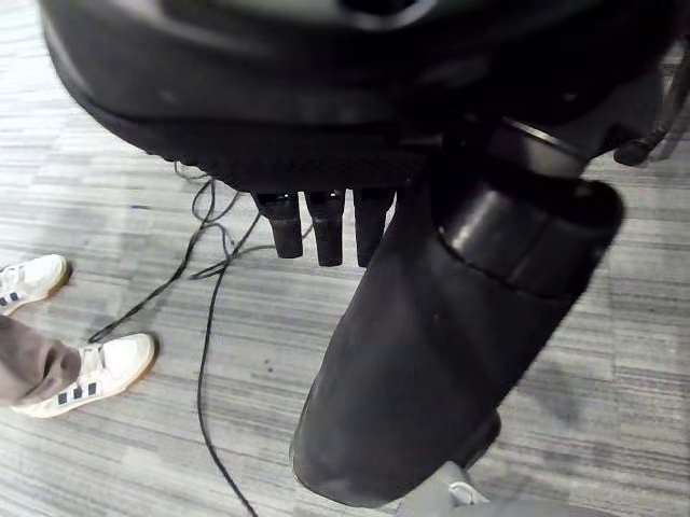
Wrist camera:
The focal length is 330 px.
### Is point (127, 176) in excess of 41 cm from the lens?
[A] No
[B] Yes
B

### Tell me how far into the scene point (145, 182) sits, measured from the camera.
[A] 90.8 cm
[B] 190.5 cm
A

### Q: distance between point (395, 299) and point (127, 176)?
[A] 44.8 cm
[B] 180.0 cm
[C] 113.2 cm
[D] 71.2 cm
C

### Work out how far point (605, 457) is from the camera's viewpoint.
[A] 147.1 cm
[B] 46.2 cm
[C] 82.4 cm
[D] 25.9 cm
B

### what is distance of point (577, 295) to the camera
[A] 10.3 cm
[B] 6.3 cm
B

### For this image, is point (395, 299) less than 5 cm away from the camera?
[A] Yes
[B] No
B

